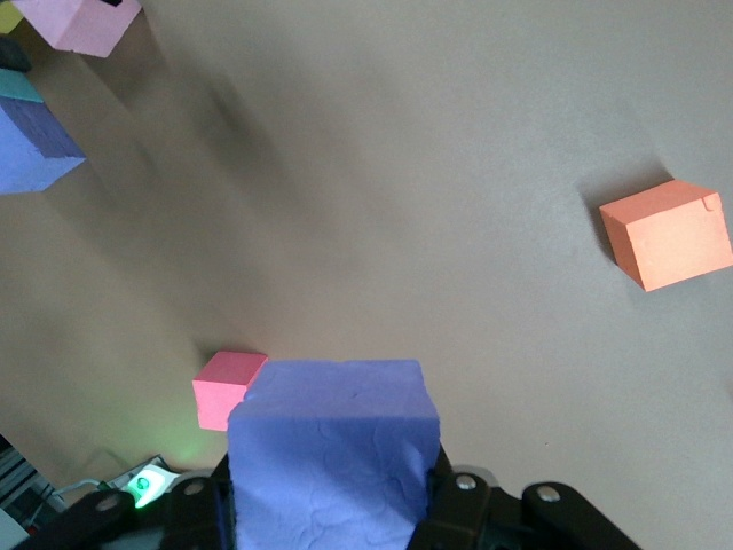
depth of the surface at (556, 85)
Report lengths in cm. I'd say 35.5 cm.
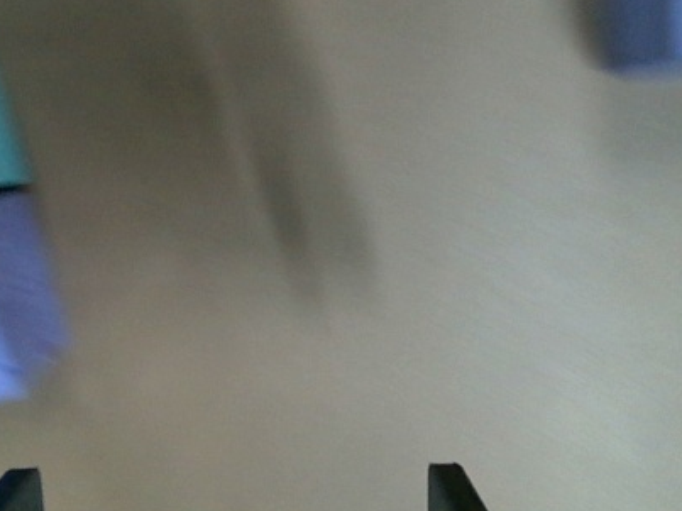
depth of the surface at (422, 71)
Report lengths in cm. I'd say 23.1 cm.
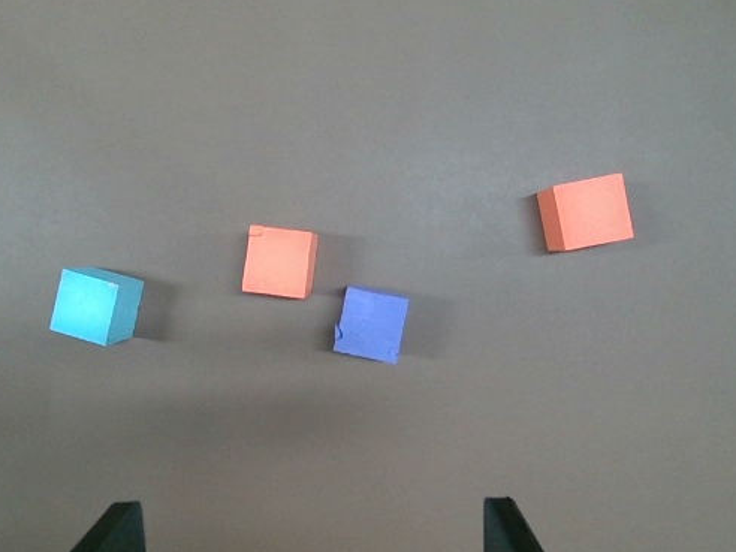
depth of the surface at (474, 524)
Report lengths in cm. I'd say 59.5 cm.
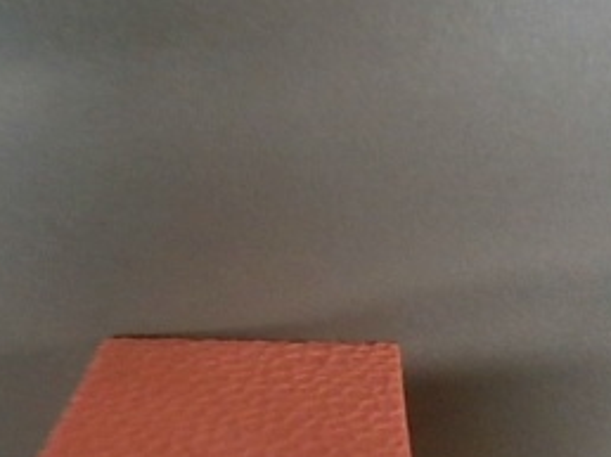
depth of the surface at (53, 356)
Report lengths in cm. I'd say 18.8 cm.
